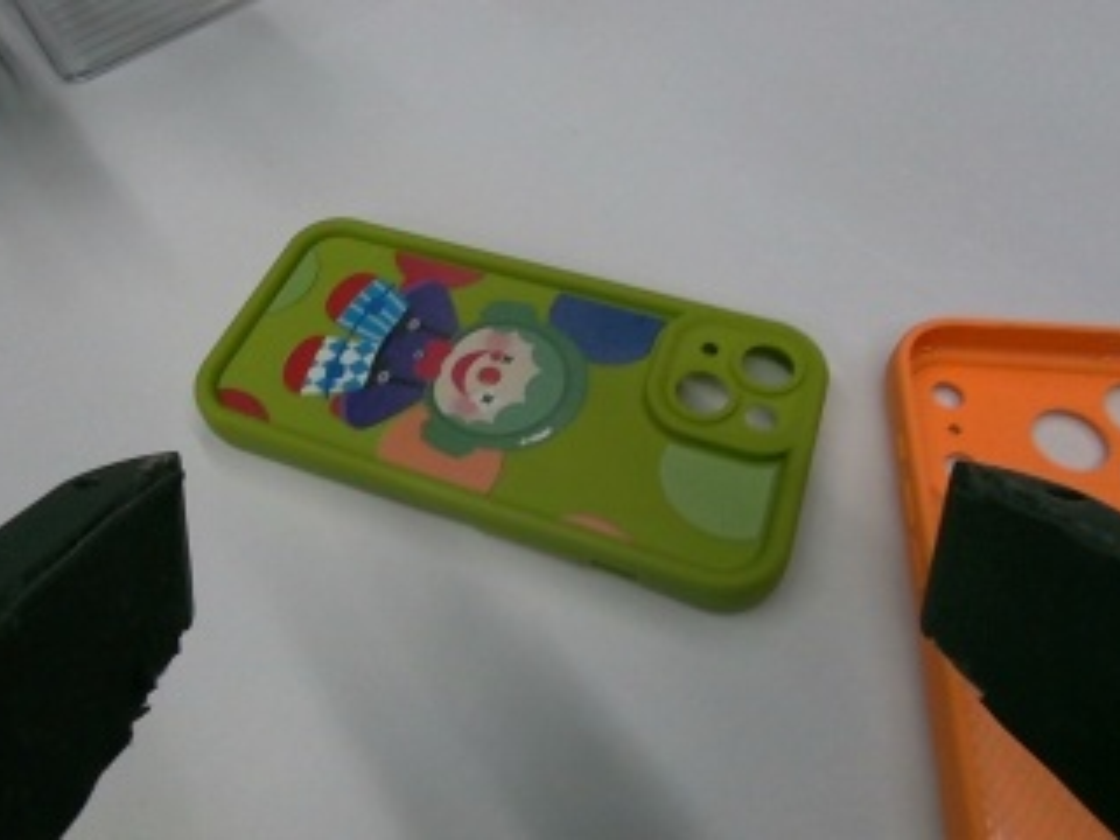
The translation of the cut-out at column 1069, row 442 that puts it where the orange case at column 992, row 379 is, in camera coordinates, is 0.5 inches left, 0.6 inches up and 0.4 inches forward.
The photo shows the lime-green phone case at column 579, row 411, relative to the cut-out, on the left.
